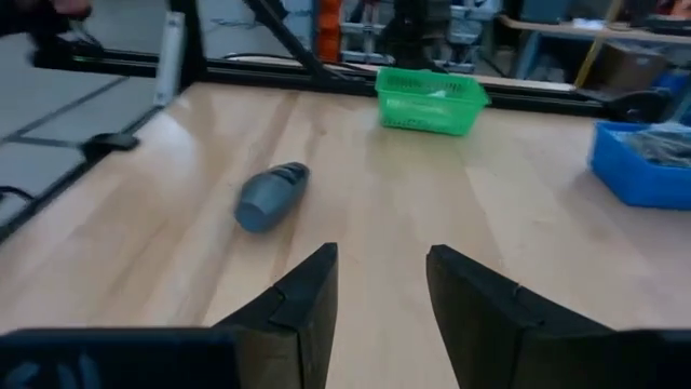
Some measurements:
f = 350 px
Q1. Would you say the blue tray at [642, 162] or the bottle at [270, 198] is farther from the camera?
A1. the blue tray

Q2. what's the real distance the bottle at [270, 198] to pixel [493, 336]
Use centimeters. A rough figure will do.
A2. approximately 24 centimeters

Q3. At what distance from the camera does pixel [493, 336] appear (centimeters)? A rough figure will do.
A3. approximately 7 centimeters

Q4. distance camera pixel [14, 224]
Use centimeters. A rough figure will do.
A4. approximately 29 centimeters

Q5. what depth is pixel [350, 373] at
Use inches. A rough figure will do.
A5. approximately 9 inches

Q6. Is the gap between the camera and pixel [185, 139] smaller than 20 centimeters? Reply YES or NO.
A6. NO

